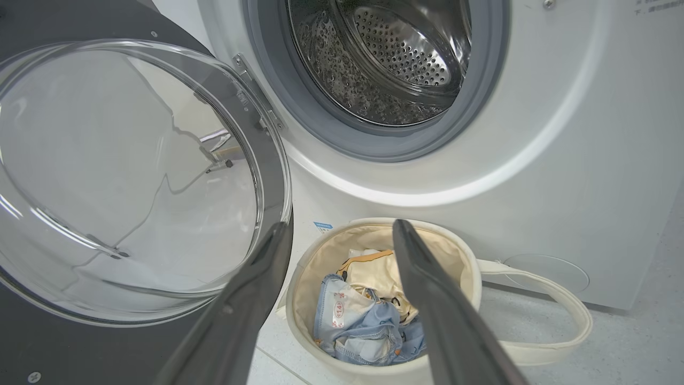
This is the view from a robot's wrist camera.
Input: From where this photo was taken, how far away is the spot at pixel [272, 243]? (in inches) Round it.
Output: I'd say 4 inches.
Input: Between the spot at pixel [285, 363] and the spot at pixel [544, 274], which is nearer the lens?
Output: It's the spot at pixel [544, 274].
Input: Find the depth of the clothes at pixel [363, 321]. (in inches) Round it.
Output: About 14 inches from the camera.
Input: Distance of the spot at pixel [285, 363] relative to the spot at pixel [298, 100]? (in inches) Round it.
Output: Around 22 inches.
